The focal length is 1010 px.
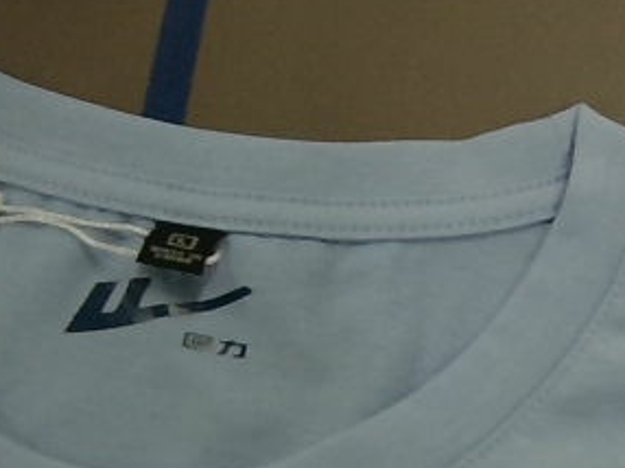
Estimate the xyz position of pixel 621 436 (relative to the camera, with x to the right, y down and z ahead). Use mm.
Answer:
(61, 40, 192)

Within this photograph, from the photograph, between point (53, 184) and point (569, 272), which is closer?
point (569, 272)

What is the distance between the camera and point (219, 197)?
0.228 metres

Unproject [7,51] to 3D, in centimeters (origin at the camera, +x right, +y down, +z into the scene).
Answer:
(-7.1, -4.2, 25.1)

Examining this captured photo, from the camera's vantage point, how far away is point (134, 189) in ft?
0.758

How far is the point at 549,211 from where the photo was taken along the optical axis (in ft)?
0.707

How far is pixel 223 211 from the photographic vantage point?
22.6 cm

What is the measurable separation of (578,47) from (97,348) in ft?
0.419

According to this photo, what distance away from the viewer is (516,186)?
0.720 feet

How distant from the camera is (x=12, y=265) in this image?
0.742 ft

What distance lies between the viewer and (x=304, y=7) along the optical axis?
0.248 m

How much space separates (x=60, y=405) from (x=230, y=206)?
0.181ft

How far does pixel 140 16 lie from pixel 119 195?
0.160ft

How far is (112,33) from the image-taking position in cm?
25.1

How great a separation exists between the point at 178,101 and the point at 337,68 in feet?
0.123

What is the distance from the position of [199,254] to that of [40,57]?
68 millimetres

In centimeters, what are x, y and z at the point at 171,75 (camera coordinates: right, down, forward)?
(-3.2, -3.7, 24.5)

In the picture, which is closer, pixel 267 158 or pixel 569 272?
pixel 569 272

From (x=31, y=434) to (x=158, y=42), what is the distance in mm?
96

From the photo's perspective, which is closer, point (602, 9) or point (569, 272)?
point (569, 272)

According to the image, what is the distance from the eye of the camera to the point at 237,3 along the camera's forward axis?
0.251 metres
